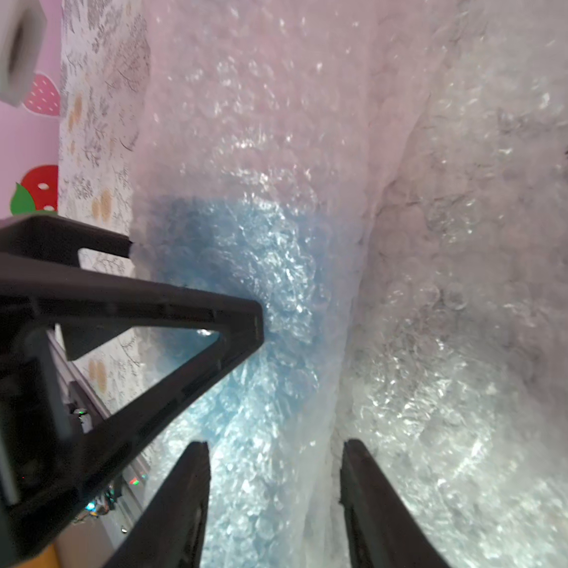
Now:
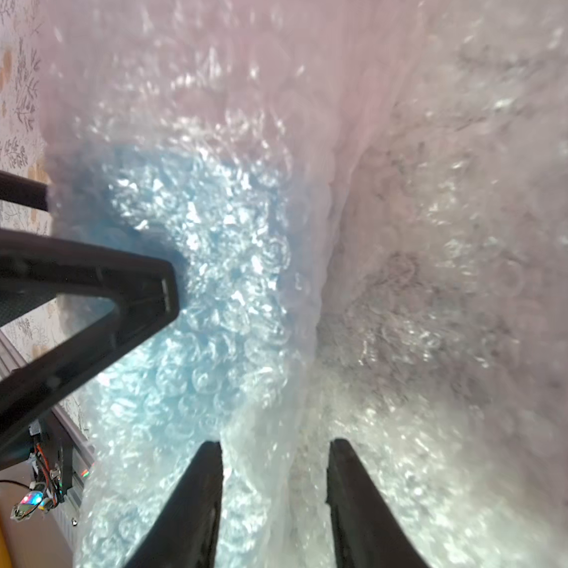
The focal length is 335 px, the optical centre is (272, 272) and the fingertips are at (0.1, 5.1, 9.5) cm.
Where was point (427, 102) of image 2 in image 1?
[441, 152]
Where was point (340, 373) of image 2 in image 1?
[373, 386]
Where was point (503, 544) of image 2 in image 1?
[532, 539]
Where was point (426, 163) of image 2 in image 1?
[442, 201]
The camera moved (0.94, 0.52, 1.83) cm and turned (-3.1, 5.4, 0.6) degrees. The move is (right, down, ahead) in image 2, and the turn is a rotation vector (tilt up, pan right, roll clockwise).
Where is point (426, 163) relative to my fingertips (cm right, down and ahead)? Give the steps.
Match in image 1: (442, 201)
Lens distortion: small, but non-square pixels can throw off triangulation
Depth: about 11.1 cm
Right of the camera: about 5.1 cm
Down from the camera: about -3.4 cm
Offset = (right, down, depth) - fingertips = (5.1, -3.4, 11.1) - (0.1, 5.1, 9.5) = (5.0, -8.5, 1.6) cm
Between the fingers? no
